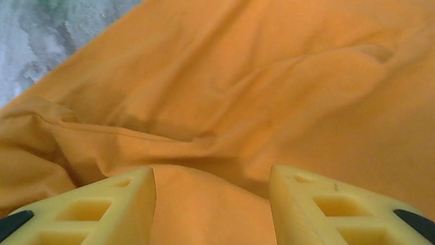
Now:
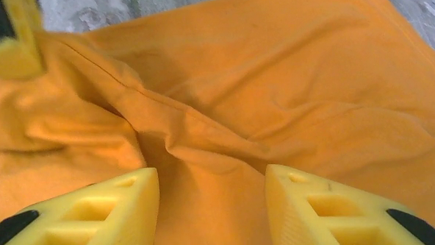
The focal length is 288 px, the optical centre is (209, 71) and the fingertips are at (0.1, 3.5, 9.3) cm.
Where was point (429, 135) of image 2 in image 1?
[378, 62]
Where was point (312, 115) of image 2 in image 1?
[256, 86]
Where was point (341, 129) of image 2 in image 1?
[289, 90]
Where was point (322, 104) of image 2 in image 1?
[264, 69]
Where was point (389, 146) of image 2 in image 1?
[341, 91]
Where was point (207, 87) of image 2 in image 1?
[142, 100]
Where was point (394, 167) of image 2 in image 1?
[352, 112]
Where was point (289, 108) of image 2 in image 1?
[230, 88]
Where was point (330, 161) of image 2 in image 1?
[282, 130]
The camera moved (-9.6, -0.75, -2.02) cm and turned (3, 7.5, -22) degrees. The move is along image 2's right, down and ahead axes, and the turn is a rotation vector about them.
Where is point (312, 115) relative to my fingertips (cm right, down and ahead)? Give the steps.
Match in image 1: (256, 86)
Lens distortion: small
Corrected for the turn = (256, 86) rotated by (-3, -7.5, 22) degrees = (207, 110)
Shift in x = 207 − 312 = -105 px
Pixels from centre = 207 − 209 = -2 px
Depth = (focal length × move right − pixels from centre × move ahead) ÷ shift = (288 × (-9.6) − (-2) × (-2.02)) ÷ (-105) = (-2764.8 − 4.04) ÷ (-105) = -2768.84 ÷ (-105) = 26.4 cm
Right of the camera = (x − centre x) × depth ÷ focal length = (312 − 209) × 26.4 ÷ 288 = 9.4 cm
Down from the camera = (y − centre y) × depth ÷ focal length = (115 − 71) × 26.4 ÷ 288 = 4.0 cm
From the fingertips = (right, down, depth) − fingertips = (9.4, 4.0, 26.4) − (0.1, 3.5, 9.3) = (9.3, 0.5, 17.1) cm
Would the fingertips close on that exact spot? no
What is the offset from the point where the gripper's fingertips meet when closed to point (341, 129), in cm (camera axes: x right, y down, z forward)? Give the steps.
Match in image 1: (289, 90)
Lens distortion: small
Corrected for the turn = (289, 90) rotated by (-3, -7.5, 22) degrees = (235, 125)
Shift in x = 235 − 341 = -106 px
Pixels from centre = 235 − 209 = 26 px
Depth = (focal length × move right − pixels from centre × move ahead) ÷ shift = (288 × (-9.6) − 26 × (-2.02)) ÷ (-106) = (-2764.8 − (-52.52)) ÷ (-106) = -2712.28 ÷ (-106) = 25.6 cm
Right of the camera = (x − centre x) × depth ÷ focal length = (341 − 209) × 25.6 ÷ 288 = 11.7 cm
Down from the camera = (y − centre y) × depth ÷ focal length = (129 − 71) × 25.6 ÷ 288 = 5.2 cm
From the fingertips = (right, down, depth) − fingertips = (11.7, 5.2, 25.6) − (0.1, 3.5, 9.3) = (11.6, 1.7, 16.3) cm
Would the fingertips close on that exact spot? no
